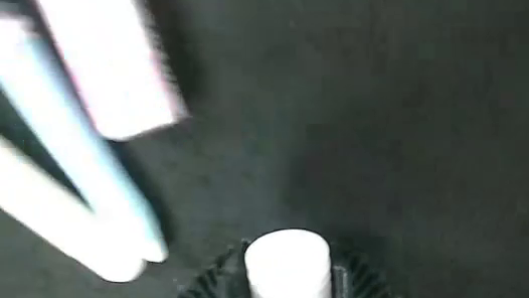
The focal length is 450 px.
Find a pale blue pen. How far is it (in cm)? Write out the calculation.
Position in the image: (34, 84)
Endpoints: (51, 154), (91, 127)
Size in the image = sqrt((91 - 51)^2 + (154 - 127)^2) = 48 px
Real size: about 1.3 cm
Distance from the camera = focal length * real size / size in the image = 450 * 1.3 / 48 = 12.2 cm
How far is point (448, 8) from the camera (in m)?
0.12
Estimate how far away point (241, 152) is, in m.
0.13
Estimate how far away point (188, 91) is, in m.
0.13
